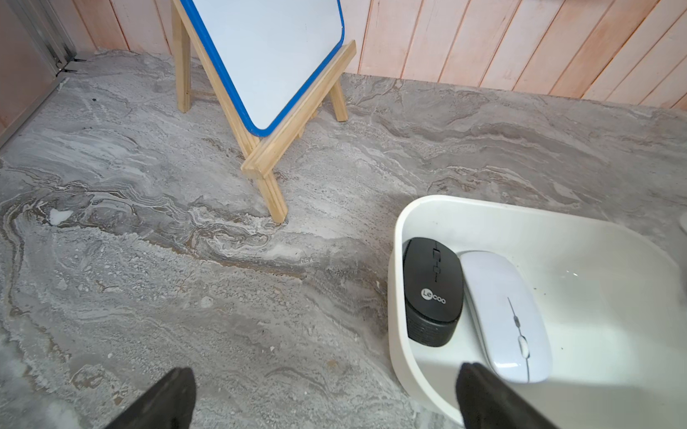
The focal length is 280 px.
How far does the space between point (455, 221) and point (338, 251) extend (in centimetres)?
11.6

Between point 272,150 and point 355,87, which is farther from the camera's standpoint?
point 355,87

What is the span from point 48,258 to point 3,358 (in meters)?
0.078

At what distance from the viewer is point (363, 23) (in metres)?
0.434

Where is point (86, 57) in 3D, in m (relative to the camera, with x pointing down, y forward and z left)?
(-0.237, 0.425, 0.414)

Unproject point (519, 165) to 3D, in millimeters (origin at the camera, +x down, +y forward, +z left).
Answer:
(-62, 393, -235)

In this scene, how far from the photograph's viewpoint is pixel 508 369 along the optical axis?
0.233 m

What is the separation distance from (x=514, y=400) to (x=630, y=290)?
0.288 meters

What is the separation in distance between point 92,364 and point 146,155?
0.210 m

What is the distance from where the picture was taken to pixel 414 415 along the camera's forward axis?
217 mm

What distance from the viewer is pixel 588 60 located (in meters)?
0.489

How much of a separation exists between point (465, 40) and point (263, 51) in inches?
14.59

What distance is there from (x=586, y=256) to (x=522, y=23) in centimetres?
35.0

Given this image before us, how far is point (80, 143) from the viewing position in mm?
312

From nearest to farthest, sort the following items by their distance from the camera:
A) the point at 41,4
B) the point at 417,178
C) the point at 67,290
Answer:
the point at 67,290 < the point at 417,178 < the point at 41,4

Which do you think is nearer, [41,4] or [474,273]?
[474,273]

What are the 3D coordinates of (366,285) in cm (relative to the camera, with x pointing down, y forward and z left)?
(6.4, 26.9, -2.1)

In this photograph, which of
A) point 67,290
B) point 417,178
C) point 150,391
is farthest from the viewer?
point 417,178

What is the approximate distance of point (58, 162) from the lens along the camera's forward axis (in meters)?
0.294

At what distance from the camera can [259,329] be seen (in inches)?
9.13

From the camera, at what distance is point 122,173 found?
29.7 centimetres

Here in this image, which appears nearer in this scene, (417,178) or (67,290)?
(67,290)

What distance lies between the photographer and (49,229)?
251 mm
